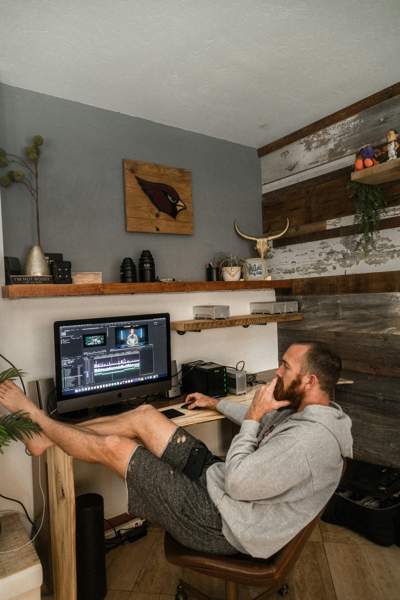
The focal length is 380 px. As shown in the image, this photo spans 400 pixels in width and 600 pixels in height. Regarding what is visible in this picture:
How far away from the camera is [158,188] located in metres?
2.60

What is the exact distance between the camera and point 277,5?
1619 millimetres

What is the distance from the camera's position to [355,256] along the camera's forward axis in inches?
103

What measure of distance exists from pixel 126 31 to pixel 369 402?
2.56 m

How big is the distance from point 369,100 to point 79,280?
2.17m

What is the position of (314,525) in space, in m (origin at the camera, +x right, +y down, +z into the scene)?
(0.40, 0.79, 1.32)

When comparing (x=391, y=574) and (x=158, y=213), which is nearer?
(x=391, y=574)

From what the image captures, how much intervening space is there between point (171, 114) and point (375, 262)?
1.69 metres

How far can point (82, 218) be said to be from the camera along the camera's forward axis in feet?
7.58

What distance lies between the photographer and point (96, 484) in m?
2.21

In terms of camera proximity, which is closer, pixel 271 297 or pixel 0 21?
pixel 0 21

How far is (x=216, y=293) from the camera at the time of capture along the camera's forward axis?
2824 millimetres

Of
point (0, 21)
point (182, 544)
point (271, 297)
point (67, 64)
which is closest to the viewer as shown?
point (182, 544)

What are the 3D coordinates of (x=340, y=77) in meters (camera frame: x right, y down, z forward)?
(0.82, -1.30, 2.20)

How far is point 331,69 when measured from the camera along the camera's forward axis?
6.92 feet

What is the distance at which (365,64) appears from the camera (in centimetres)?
208

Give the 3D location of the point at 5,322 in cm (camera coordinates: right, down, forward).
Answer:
(-101, 12, 195)

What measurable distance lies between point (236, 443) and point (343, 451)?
392 millimetres

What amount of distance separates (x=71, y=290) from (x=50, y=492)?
0.95 metres

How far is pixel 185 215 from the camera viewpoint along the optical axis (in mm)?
2738

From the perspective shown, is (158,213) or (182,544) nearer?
(182,544)

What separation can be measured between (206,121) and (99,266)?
1.28m

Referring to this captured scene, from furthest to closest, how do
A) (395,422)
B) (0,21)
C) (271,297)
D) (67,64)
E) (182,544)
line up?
(271,297)
(395,422)
(67,64)
(0,21)
(182,544)
